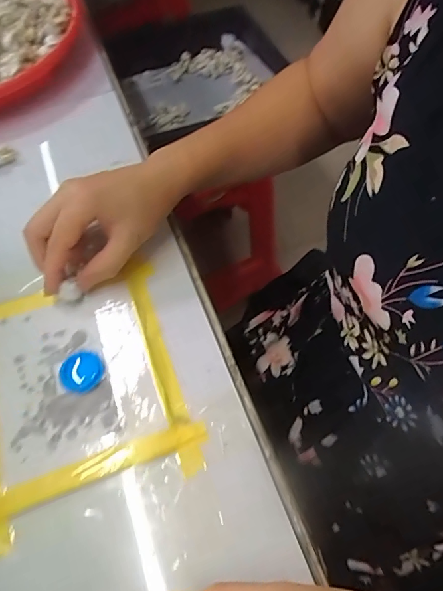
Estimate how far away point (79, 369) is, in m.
0.289
